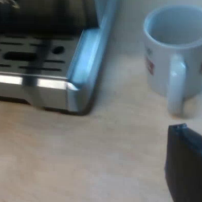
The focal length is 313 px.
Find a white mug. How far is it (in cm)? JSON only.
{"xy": [177, 53], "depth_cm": 36.8}
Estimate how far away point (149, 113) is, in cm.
42.6
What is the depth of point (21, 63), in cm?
45.7
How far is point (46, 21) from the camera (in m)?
0.505
